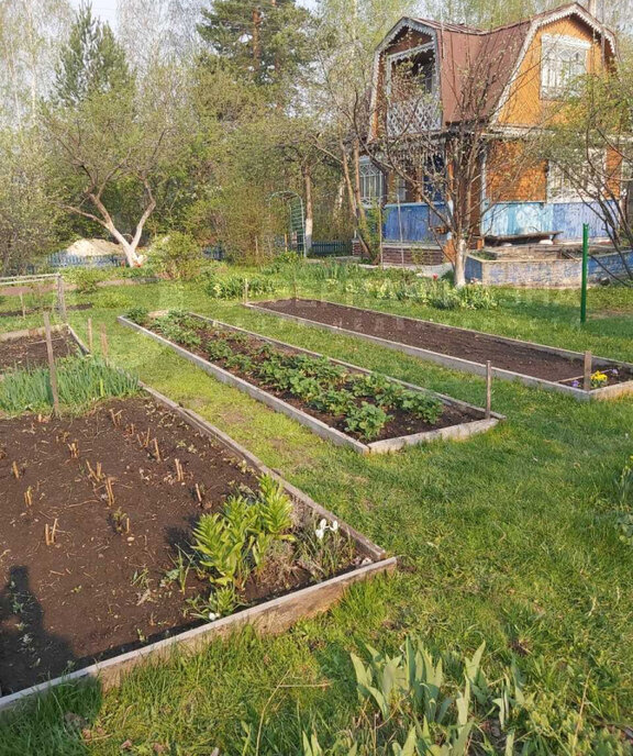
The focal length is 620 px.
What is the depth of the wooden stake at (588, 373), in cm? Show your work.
Endpoints: (588, 350), (586, 391)
True size ≈ 38.7 cm
Size in pixels = √((588 - 586)² + (391 - 350)²) = 41 px
Depth = focal length · true size / size in pixels = 620 · 38.7 / 41 = 585.2 cm
